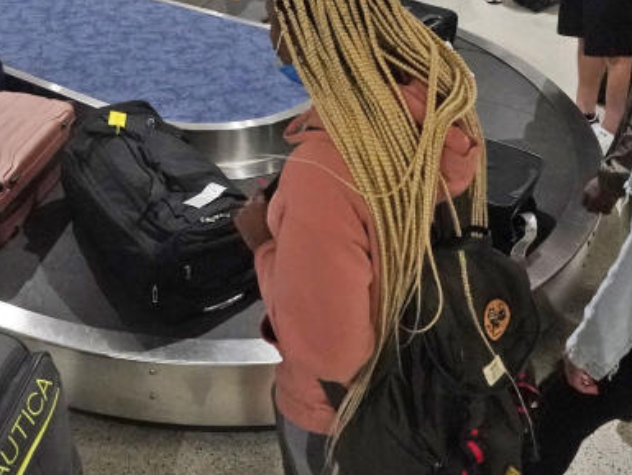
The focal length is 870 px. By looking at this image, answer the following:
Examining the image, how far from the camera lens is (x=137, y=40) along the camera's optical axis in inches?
190

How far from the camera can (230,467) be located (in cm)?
278

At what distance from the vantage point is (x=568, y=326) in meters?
3.32

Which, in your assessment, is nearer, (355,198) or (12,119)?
(355,198)

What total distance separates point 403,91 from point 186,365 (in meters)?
1.54

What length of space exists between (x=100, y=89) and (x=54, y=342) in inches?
72.0

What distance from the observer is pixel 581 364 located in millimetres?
1900

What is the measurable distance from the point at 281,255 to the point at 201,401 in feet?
4.93

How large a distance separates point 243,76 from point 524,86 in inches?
63.7

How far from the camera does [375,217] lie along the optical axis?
139cm

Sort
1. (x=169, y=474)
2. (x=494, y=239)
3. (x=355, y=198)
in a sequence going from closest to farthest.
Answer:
1. (x=355, y=198)
2. (x=169, y=474)
3. (x=494, y=239)

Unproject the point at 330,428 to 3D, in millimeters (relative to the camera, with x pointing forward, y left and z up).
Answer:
(1648, -24, -340)

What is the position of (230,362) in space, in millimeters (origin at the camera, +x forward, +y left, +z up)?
(2755, 268, -377)

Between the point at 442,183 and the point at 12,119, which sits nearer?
the point at 442,183

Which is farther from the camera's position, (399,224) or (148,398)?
(148,398)

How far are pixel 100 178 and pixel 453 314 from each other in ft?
6.08

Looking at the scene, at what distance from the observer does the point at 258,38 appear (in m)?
4.90

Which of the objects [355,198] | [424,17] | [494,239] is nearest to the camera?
[355,198]

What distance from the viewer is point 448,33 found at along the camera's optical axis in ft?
14.7

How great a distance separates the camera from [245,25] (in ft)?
16.6

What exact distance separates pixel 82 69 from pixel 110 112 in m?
1.19

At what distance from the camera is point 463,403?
5.28ft

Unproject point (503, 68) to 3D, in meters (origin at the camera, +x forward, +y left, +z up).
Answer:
(5.12, -1.10, 1.00)
